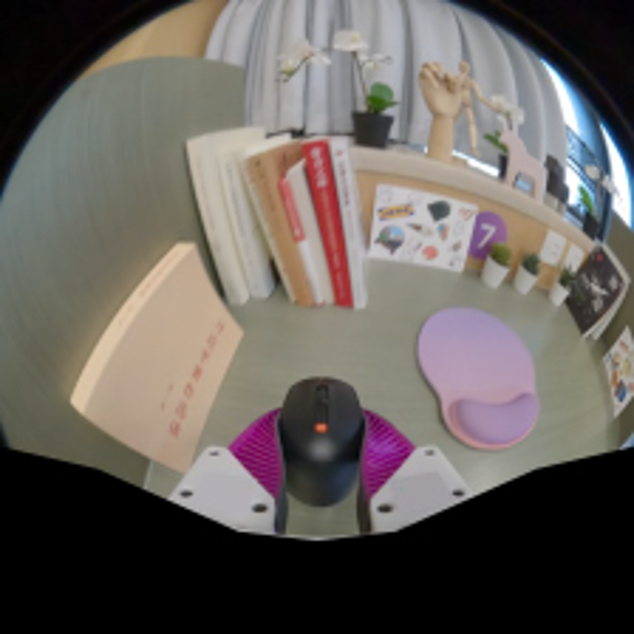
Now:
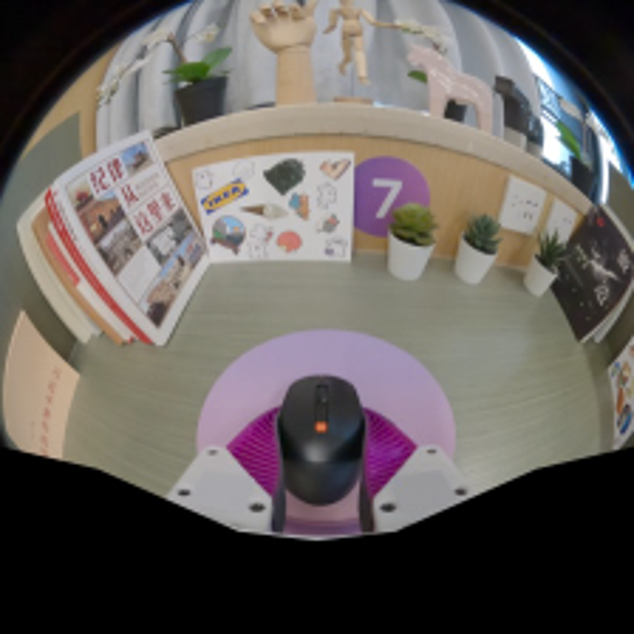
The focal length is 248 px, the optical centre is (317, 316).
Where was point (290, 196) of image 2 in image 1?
[438, 224]
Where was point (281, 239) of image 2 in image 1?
[426, 250]
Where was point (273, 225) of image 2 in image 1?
[423, 239]
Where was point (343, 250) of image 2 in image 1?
[459, 264]
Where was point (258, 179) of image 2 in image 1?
[423, 208]
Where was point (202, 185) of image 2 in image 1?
[382, 198]
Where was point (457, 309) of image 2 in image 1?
[519, 306]
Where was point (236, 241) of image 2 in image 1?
[394, 245]
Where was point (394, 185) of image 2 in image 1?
[491, 229]
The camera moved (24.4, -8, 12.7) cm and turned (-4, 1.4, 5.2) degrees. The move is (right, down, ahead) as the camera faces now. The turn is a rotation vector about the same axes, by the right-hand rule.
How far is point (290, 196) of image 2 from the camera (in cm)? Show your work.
In image 1: (438, 224)
Lens distortion: too large to triangulate
Depth by eye: about 28.6 cm
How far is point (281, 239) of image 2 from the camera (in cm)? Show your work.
In image 1: (426, 250)
Lens distortion: too large to triangulate
Depth by eye: about 32.7 cm
